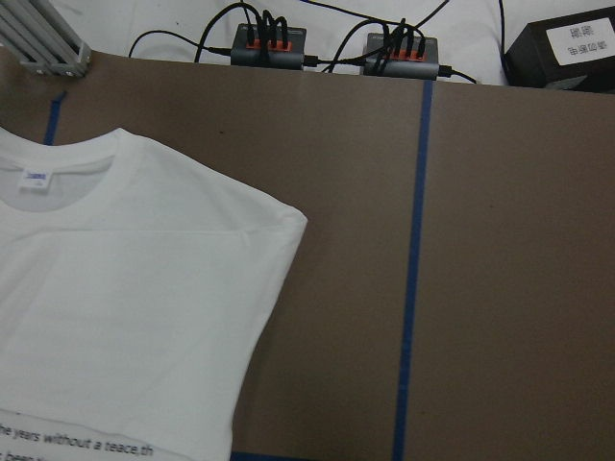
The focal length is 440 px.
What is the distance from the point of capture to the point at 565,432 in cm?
41.5

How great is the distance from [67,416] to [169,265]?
6.67 inches

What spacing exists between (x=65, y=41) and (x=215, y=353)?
0.35m

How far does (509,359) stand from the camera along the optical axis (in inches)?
16.85

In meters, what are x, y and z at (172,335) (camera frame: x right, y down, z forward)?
(-0.134, 0.105, 0.438)

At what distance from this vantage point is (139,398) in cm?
42.7

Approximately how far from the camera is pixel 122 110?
1.585ft

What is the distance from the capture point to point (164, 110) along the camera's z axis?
48.3 centimetres

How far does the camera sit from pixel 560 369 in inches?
16.76

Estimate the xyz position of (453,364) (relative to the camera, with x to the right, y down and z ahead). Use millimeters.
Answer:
(139, 131, 428)

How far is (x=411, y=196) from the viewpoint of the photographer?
0.46m

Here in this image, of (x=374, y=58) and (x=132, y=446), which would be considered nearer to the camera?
(x=132, y=446)

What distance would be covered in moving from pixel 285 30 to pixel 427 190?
269mm

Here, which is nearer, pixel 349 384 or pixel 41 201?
pixel 349 384

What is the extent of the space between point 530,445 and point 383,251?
22.5cm

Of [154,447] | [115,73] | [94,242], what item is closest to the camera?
[154,447]

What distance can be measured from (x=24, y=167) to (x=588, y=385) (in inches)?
24.05

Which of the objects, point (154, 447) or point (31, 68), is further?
point (31, 68)

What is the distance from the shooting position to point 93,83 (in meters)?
0.49

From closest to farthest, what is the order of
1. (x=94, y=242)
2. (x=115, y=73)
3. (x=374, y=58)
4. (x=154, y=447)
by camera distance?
(x=154, y=447) → (x=94, y=242) → (x=115, y=73) → (x=374, y=58)

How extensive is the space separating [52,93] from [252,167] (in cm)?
23.8

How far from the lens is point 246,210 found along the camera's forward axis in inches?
18.10

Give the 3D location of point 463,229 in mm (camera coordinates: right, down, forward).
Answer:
(158, 0, 453)
